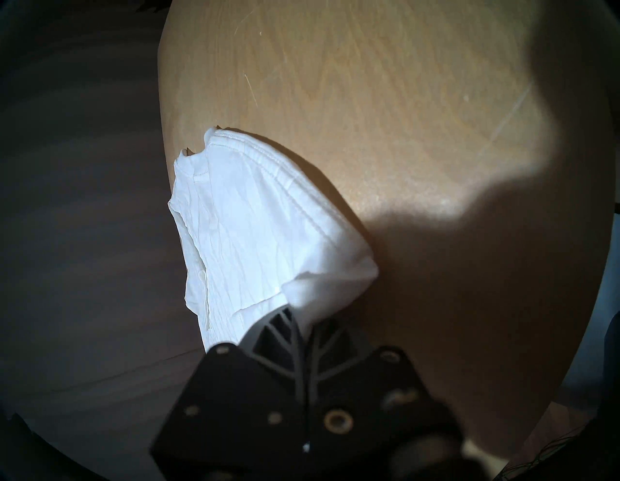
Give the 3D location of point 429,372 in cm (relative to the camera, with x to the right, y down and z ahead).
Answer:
(4.1, 4.4, 7.1)

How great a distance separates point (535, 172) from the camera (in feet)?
0.13

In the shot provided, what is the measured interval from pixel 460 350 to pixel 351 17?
0.11 metres

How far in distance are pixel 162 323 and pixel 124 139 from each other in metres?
0.78

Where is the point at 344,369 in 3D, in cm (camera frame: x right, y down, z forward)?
(1.2, 4.1, 7.0)

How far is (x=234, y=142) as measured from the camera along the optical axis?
0.14 metres

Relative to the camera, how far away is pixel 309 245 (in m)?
0.10

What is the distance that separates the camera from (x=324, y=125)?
0.09 meters

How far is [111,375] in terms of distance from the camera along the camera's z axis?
2.874 feet

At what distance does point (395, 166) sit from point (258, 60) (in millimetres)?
99

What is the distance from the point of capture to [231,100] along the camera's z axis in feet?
0.49

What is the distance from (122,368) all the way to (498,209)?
4.473ft

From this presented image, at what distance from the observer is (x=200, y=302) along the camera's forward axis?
0.41m

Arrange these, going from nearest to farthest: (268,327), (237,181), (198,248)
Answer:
1. (268,327)
2. (237,181)
3. (198,248)

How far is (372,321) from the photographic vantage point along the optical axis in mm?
87

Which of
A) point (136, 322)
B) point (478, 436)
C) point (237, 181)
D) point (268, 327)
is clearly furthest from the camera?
point (136, 322)

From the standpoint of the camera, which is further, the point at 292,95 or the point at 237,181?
the point at 237,181

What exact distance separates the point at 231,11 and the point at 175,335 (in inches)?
48.35

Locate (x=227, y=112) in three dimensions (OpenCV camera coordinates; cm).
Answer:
(-5.6, -8.8, 15.7)

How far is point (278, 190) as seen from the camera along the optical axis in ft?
0.36

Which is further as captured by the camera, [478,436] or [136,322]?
[136,322]

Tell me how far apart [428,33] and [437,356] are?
9.1cm

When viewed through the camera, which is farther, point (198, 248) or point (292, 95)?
point (198, 248)
